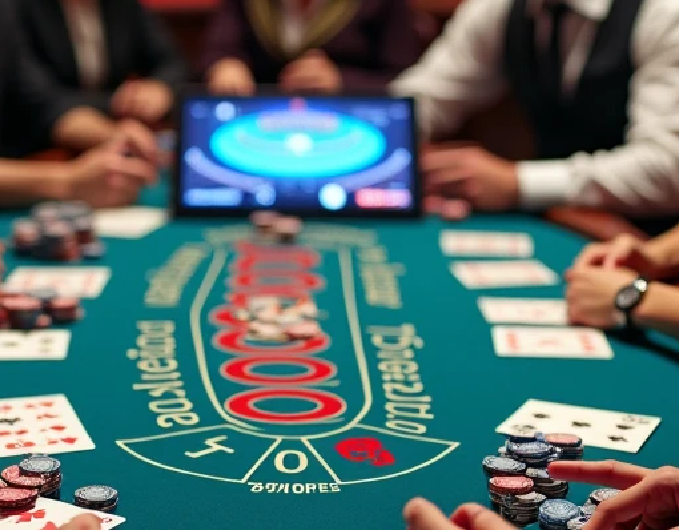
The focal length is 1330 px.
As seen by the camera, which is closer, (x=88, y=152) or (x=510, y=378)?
(x=510, y=378)

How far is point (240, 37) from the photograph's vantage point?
4889mm

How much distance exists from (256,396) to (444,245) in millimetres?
1081

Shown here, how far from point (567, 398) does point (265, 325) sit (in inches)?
22.2

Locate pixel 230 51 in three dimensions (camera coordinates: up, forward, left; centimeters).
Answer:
(78, 486, 40)

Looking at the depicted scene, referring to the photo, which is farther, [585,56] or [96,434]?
[585,56]

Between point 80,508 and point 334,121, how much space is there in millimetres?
1901

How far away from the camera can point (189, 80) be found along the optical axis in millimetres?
5582

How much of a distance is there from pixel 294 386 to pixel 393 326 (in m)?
0.39

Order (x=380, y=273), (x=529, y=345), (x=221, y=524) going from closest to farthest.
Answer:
1. (x=221, y=524)
2. (x=529, y=345)
3. (x=380, y=273)

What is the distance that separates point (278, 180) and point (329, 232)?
22cm

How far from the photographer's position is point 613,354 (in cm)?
222

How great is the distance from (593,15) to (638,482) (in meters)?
2.36

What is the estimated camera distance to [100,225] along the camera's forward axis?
3.08m

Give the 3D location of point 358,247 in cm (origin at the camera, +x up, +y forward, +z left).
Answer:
(4, 292, -4)

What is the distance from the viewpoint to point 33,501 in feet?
5.04

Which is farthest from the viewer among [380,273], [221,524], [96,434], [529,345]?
[380,273]

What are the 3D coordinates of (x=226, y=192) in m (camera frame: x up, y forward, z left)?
(0.17, 3.17, 0.27)

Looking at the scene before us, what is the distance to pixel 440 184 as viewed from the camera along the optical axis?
331 centimetres

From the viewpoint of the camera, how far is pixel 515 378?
6.81ft

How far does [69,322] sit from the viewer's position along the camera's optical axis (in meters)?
2.31

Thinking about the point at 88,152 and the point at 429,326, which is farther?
the point at 88,152

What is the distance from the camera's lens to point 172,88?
459cm
